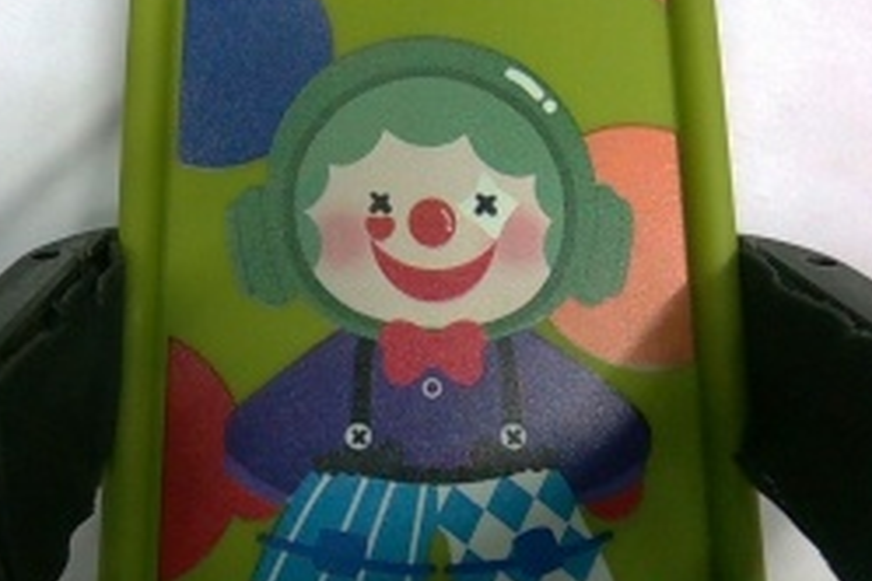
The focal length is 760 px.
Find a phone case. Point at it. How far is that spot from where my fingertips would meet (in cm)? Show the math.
Where the fingertips would meet: pixel (415, 303), depth ≈ 11.4 cm
Phone case: pixel (425, 488), depth ≈ 7.9 cm
Forward = object depth - fingertip depth = 7.9 - 11.4 = -3.5 cm
Right of the fingertips ≈ -0.2 cm
Down from the fingertips ≈ 1.7 cm
Total distance = sqrt(forward^2 + right^2 + down^2) = sqrt((-3.5)^2 + (-0.2)^2 + 1.7^2) = 3.9 cm
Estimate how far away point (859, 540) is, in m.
0.065
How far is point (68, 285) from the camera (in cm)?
7.4
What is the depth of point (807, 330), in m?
0.072
